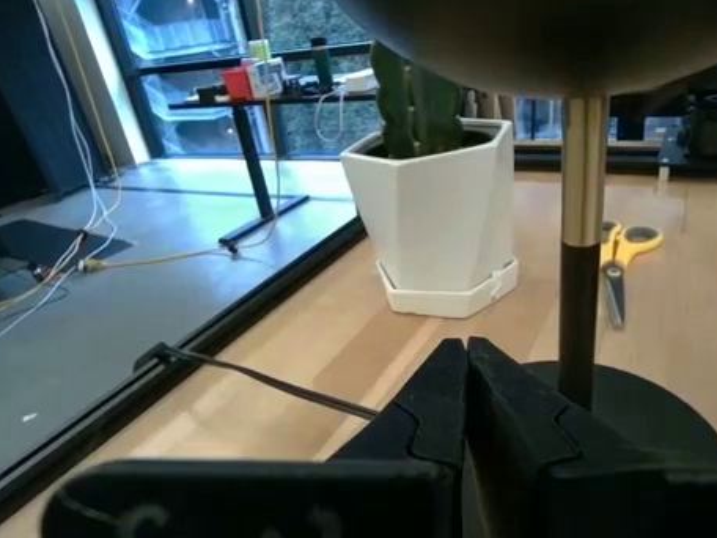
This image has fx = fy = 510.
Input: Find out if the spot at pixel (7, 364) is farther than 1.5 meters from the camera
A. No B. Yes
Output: B.
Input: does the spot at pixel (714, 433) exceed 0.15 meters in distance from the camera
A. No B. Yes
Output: B.
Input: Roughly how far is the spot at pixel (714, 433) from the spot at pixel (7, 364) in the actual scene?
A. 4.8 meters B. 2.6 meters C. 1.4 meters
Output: B.
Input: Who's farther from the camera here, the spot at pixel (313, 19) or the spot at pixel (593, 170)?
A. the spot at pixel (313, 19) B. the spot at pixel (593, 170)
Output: A.
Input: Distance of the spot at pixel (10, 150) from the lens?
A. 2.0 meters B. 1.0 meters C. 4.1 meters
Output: C.
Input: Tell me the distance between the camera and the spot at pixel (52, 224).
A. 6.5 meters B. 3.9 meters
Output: B.
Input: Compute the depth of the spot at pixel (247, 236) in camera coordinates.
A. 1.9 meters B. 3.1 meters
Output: B.
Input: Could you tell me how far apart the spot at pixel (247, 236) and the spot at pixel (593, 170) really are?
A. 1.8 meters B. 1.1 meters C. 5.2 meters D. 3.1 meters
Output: D.
